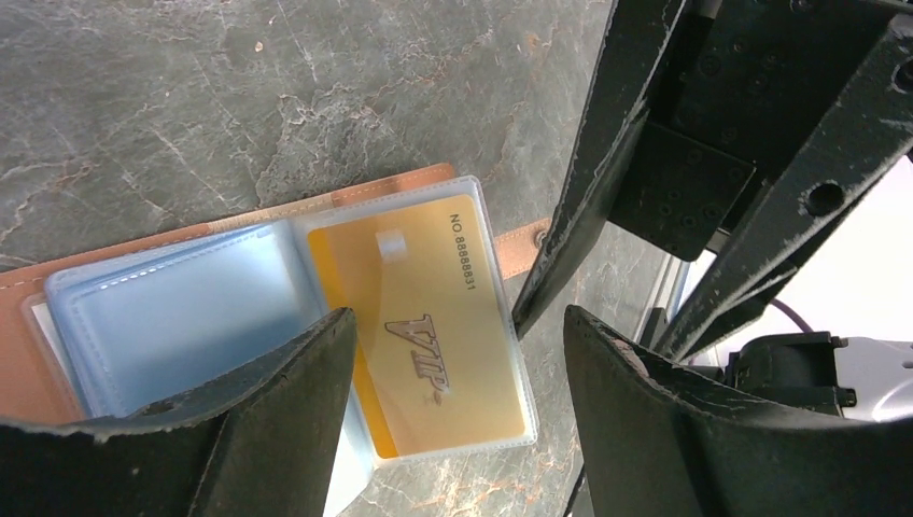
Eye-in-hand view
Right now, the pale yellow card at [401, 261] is 1.0 in from the gripper tips.
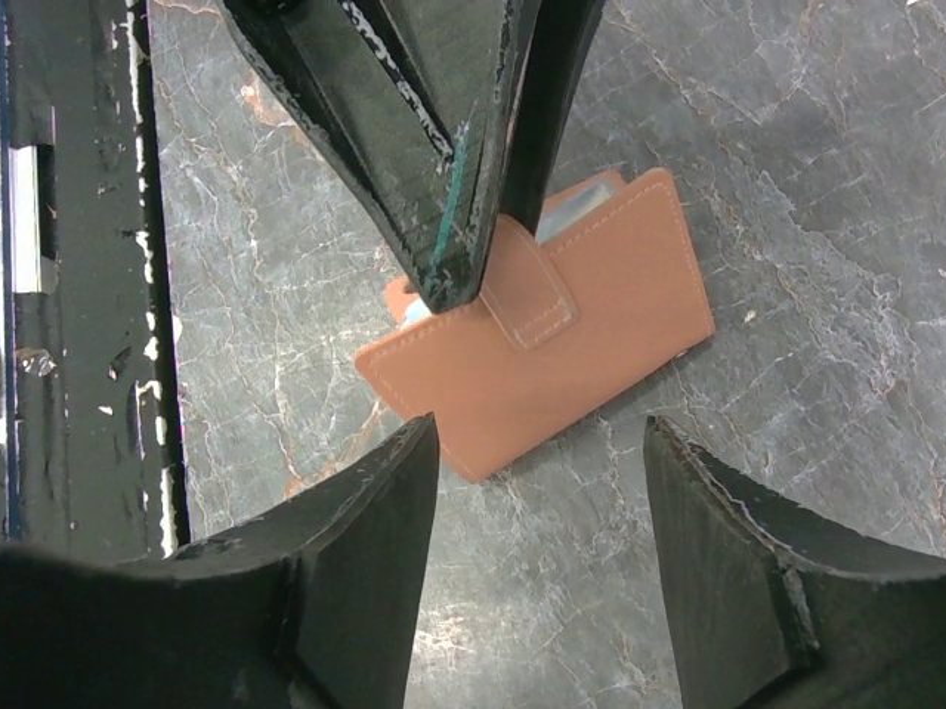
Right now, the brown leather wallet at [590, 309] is 2.4 in from the gripper tips.
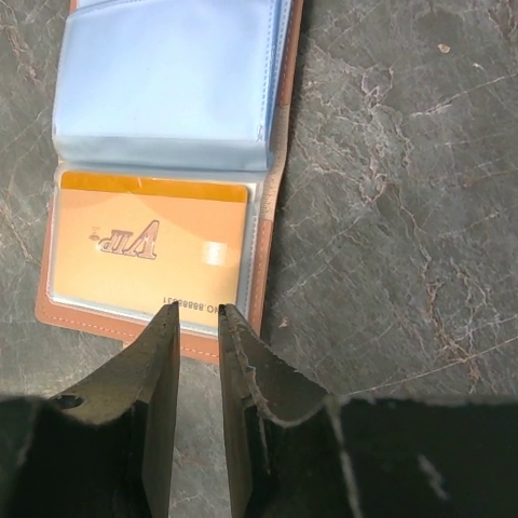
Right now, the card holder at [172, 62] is 3.7 in from the gripper tips.
